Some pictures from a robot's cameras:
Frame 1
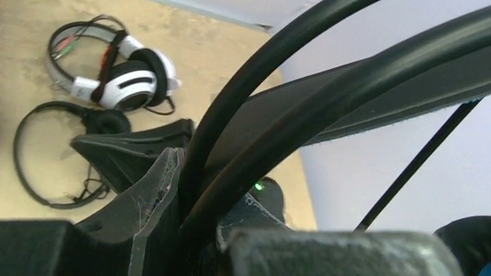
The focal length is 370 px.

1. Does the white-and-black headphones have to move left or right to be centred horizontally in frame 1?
right
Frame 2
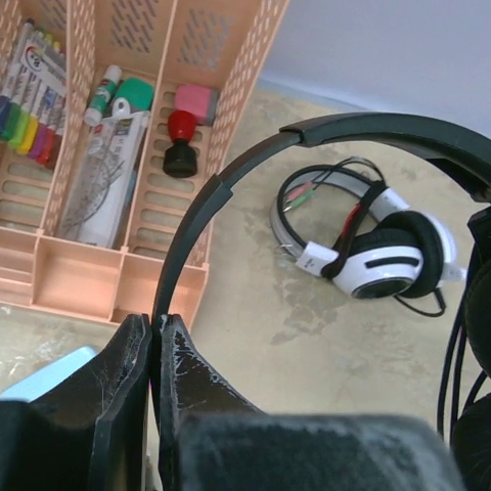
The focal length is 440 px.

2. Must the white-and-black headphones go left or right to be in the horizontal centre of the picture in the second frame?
left
